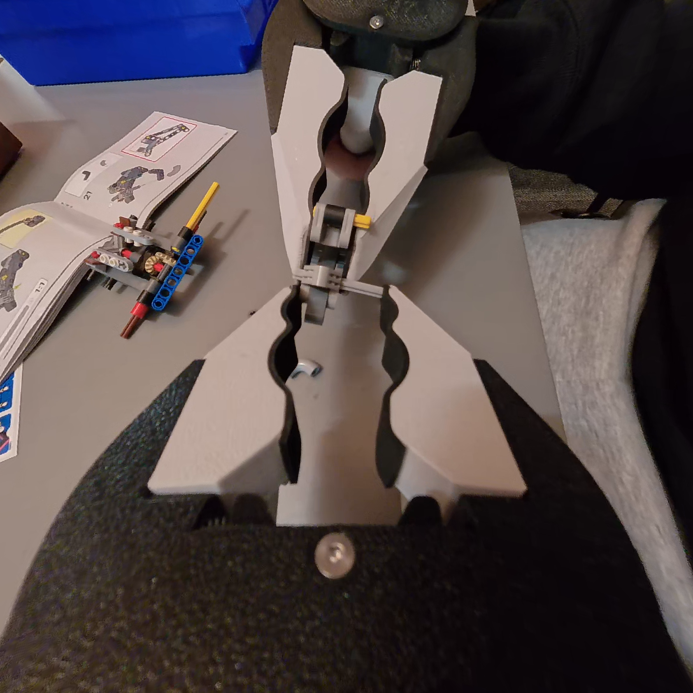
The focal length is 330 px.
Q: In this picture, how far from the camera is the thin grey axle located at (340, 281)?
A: Roughly 13.5 centimeters.
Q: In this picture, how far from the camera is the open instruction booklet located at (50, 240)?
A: Roughly 22.9 centimeters.
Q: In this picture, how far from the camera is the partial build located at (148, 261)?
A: Roughly 21.7 centimeters.
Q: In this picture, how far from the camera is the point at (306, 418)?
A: Roughly 18.2 centimeters.
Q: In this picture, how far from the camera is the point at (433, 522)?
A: Roughly 6.0 centimeters.
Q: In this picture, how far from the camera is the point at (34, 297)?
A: Roughly 21.5 centimeters.
